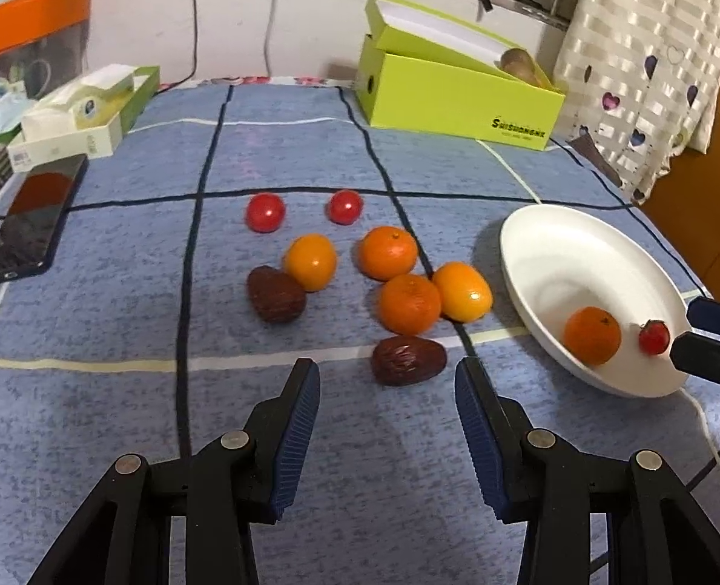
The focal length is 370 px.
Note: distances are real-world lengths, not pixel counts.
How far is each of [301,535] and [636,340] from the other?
0.883ft

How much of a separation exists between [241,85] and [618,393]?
0.568 m

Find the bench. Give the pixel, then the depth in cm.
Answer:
[85,320], 18.3 cm

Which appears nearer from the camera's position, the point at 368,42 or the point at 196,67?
the point at 368,42

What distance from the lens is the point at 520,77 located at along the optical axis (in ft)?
1.331

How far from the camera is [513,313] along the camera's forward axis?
23.9 cm

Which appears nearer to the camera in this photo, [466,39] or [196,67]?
[466,39]

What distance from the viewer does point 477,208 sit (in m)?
0.324

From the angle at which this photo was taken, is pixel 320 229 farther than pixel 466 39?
No

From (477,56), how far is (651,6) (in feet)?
1.723

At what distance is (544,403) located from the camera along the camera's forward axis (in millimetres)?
194

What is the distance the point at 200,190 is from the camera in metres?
0.282

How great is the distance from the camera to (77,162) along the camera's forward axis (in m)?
0.273

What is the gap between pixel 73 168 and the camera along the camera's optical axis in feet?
0.873

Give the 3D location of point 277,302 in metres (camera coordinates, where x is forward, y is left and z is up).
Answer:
(0.199, 0.045, -0.006)

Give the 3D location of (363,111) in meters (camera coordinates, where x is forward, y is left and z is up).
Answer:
(0.448, -0.002, 0.236)

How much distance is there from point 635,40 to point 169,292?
945 mm

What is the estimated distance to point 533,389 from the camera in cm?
20.0
